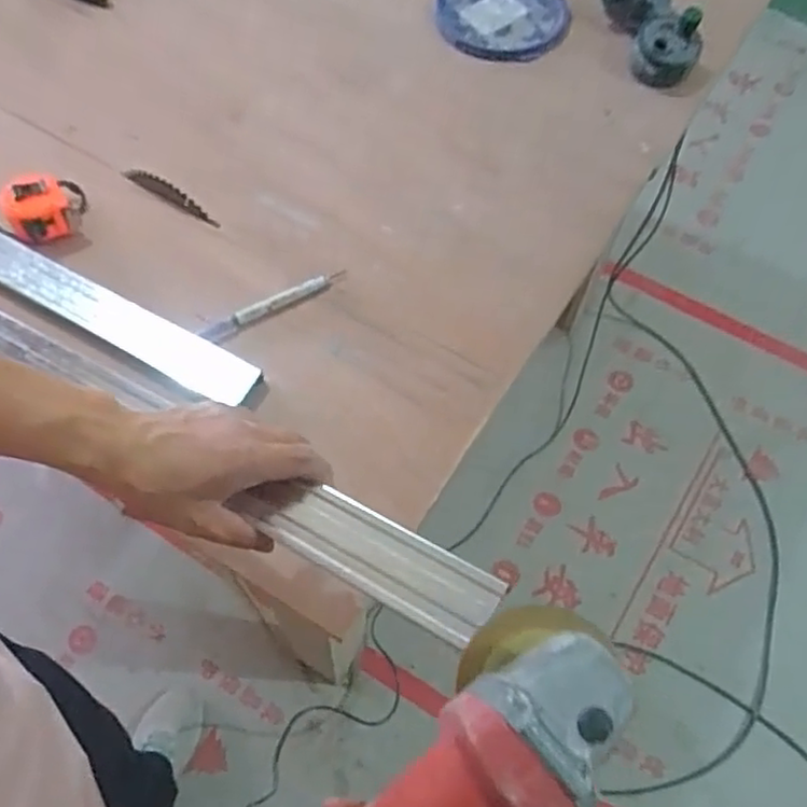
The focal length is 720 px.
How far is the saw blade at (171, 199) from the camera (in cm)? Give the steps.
Edge pixels: (127, 170), (218, 224)
Actual size ≈ 11.5 cm
Apparent size = √((218 − 127)² + (224 − 170)²) = 106 px
Distance from the camera = focal length × actual size / apparent size = 720 × 11.5 / 106 = 78.1 cm
